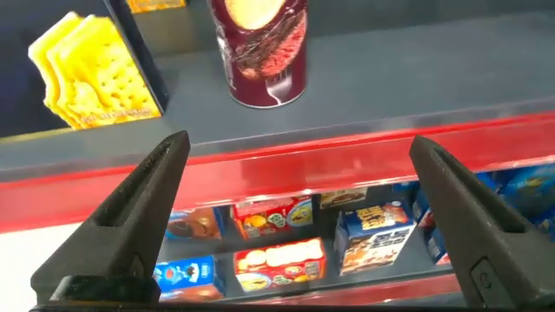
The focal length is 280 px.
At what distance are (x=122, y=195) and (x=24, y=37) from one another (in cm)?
15.5

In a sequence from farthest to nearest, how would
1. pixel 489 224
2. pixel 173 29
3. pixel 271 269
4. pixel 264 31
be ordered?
pixel 271 269, pixel 173 29, pixel 264 31, pixel 489 224

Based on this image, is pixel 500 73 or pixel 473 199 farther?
pixel 500 73

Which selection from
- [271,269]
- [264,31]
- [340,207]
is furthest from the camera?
[340,207]

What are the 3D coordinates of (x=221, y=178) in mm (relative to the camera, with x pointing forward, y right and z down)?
(201, -40, 14)

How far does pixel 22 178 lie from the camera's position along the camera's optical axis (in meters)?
0.199

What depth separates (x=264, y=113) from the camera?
0.214 meters

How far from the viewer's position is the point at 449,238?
9.6 cm

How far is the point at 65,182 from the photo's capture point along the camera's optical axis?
7.75 inches

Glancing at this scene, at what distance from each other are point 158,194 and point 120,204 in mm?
12

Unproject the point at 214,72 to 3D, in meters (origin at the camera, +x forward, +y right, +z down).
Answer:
(0.256, -0.057, -0.079)

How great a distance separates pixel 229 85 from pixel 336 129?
0.091 metres

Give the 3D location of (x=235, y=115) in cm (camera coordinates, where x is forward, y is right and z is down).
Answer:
(21.6, -3.2, -3.3)

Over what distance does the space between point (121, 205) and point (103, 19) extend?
140 millimetres

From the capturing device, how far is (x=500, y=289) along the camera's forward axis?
0.240 ft

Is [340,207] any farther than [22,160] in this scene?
Yes

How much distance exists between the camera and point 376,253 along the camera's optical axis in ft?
1.524

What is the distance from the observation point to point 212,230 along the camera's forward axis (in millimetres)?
564

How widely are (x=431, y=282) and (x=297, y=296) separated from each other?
0.240 meters

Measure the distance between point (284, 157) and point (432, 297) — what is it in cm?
48.9

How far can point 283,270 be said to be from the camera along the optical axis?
18.31 inches

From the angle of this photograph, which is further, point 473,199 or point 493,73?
point 493,73

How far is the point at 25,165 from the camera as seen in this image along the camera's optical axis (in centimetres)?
19.9
